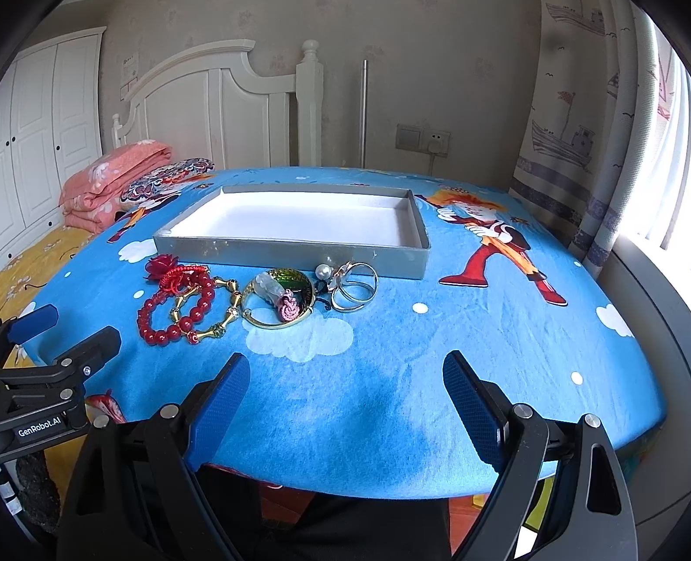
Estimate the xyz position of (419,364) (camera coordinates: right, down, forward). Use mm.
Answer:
(48, 55, 165)

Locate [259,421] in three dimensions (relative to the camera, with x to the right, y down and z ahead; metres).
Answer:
(-0.048, 0.078, 0.130)

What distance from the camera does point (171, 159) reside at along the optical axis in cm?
106.5

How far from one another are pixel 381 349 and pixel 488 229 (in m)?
0.275

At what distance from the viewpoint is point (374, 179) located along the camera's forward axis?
50.6 cm

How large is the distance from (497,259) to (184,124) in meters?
1.343

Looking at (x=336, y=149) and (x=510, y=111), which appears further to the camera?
(x=336, y=149)

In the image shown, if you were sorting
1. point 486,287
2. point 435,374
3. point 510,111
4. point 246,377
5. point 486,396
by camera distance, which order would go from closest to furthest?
1. point 486,396
2. point 246,377
3. point 435,374
4. point 486,287
5. point 510,111

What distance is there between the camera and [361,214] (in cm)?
34.6

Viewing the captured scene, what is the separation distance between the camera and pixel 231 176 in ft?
1.717

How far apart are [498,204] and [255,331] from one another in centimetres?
48.8

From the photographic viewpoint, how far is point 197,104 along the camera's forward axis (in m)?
0.866

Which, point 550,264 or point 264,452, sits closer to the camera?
point 264,452

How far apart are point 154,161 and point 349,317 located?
1333 mm

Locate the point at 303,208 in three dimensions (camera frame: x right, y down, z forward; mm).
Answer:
(-58, -99, 359)

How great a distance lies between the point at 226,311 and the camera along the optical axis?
190 mm

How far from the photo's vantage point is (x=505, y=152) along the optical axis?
689 mm

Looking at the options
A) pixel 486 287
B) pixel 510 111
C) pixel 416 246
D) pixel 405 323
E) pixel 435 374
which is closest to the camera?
pixel 435 374

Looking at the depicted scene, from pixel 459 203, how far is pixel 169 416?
47.0 centimetres

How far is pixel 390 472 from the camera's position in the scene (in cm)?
10.8

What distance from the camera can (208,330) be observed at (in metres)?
0.176

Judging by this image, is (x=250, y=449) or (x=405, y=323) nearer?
(x=250, y=449)

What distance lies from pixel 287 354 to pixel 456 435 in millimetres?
117
